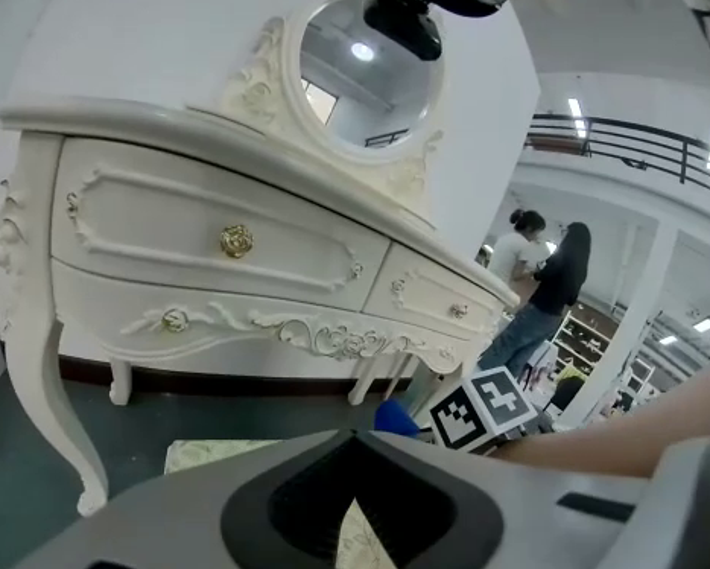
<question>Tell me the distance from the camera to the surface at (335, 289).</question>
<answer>roughly 0.312 metres</answer>
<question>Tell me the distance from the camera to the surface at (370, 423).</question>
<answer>roughly 0.921 metres</answer>
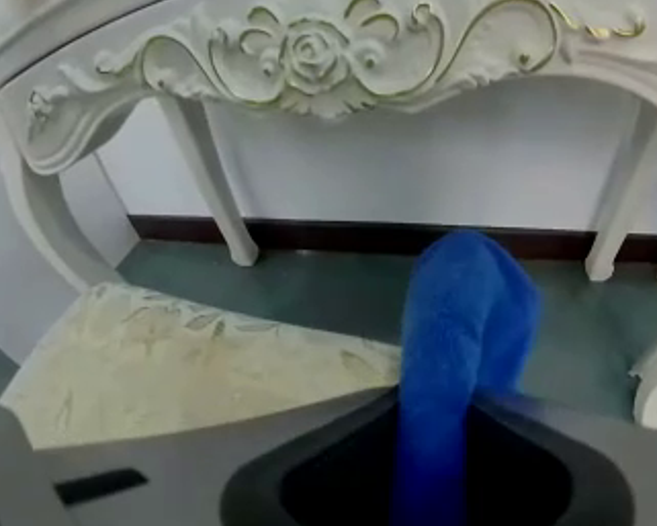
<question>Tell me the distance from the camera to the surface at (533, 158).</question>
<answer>roughly 0.509 metres</answer>
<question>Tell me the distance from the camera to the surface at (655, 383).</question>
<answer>roughly 0.286 metres</answer>
